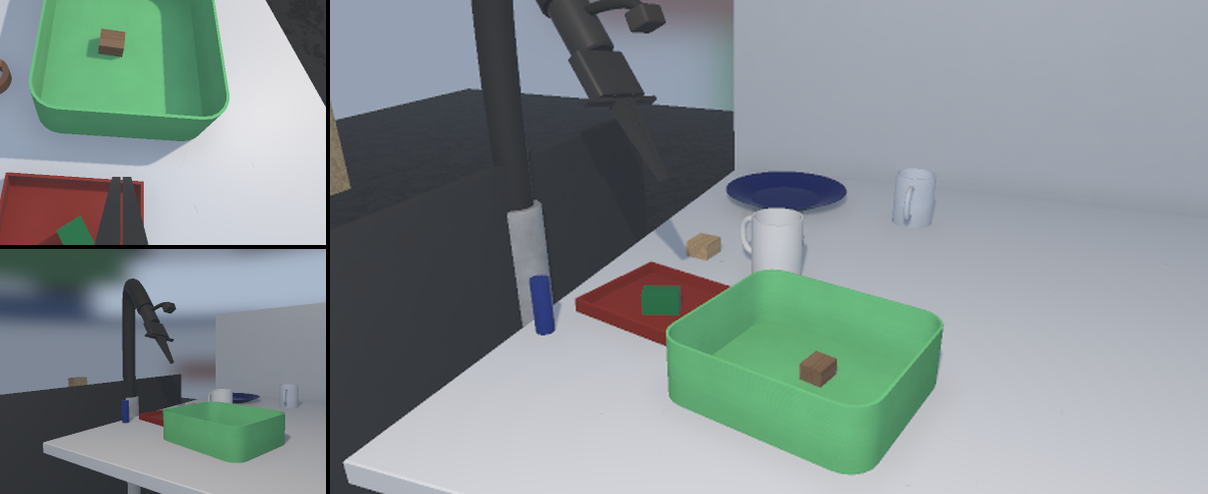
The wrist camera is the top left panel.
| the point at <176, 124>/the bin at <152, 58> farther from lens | The bin at <152, 58> |
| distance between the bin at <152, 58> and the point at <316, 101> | 9.8 inches |
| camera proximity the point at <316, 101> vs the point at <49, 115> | The point at <49, 115> |
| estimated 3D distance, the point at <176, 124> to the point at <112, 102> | 3.9 inches |
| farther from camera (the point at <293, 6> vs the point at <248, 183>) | The point at <293, 6> |
